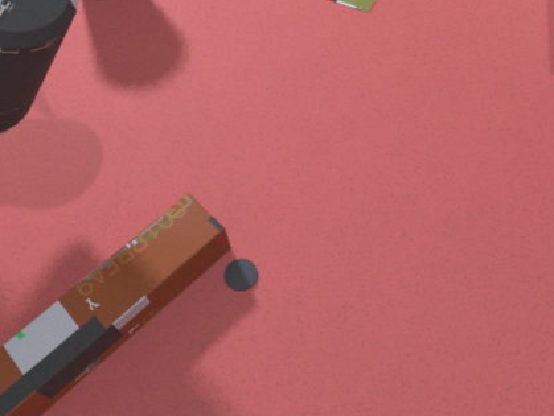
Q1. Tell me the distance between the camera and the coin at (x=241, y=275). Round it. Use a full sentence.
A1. As far as I can tell, the coin at (x=241, y=275) is 17 inches from the camera.

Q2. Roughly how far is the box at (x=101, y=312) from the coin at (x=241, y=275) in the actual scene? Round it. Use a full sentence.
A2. The distance from the box at (x=101, y=312) to the coin at (x=241, y=275) is 4 inches.

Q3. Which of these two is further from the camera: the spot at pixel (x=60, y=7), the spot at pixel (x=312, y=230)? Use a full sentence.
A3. Of the spot at pixel (x=60, y=7) and the spot at pixel (x=312, y=230), the more distant from the viewpoint is the spot at pixel (x=312, y=230).

